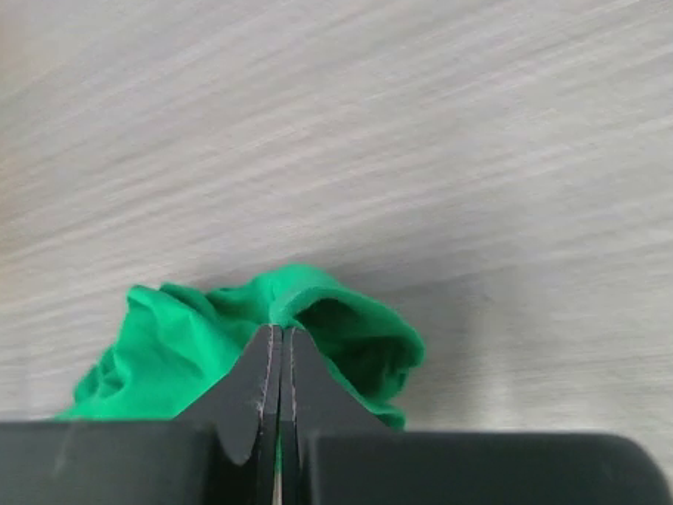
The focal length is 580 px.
range to point [263, 45]: 16.4 inches
point [614, 104] depth estimate: 11.8 inches
lens-to-point [577, 236] distance: 11.6 inches
lens-to-point [571, 378] distance: 11.2 inches
